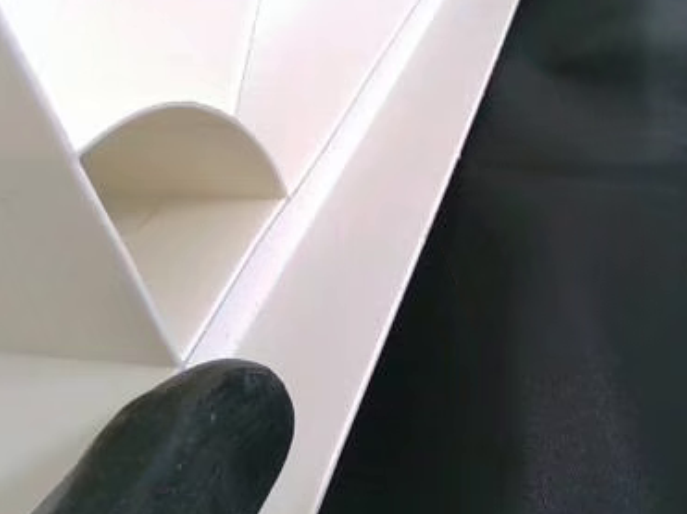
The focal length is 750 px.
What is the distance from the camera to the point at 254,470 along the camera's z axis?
89 mm

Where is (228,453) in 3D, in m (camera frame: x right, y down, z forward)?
(-0.012, 0.021, 0.081)

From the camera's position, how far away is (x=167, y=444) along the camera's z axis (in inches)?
2.82

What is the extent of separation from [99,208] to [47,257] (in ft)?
0.042

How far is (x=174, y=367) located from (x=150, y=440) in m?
0.038

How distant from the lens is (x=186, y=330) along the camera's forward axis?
11.6 cm

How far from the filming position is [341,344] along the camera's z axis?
0.143 metres

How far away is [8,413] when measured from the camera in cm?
11.0

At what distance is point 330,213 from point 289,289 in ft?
0.089

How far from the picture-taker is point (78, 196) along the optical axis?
0.088 meters

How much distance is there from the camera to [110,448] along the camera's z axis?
0.073 meters

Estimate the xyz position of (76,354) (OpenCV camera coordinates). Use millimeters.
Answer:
(-38, 14, 111)

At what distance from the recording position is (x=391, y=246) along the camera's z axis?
0.534 ft

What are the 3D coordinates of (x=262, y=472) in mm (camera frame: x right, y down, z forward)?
(-10, 26, 91)

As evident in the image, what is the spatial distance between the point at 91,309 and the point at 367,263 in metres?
0.068

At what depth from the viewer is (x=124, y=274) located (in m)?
0.098

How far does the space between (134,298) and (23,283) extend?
15mm
